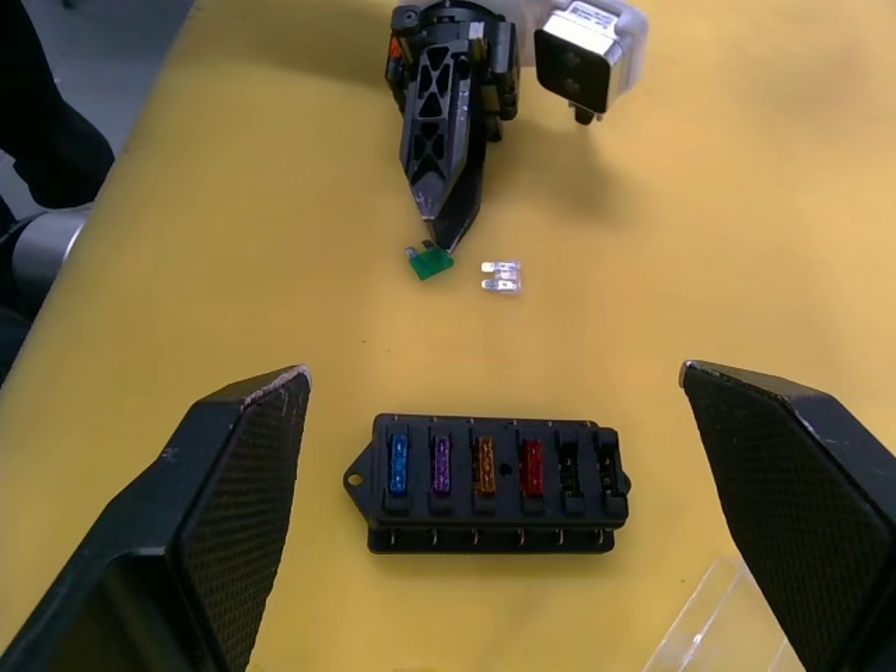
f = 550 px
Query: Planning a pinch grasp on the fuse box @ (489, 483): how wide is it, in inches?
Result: Maybe 1.8 in.
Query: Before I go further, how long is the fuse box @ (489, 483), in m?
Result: Estimated 0.102 m.
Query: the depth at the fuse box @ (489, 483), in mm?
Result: About 189 mm from the camera.
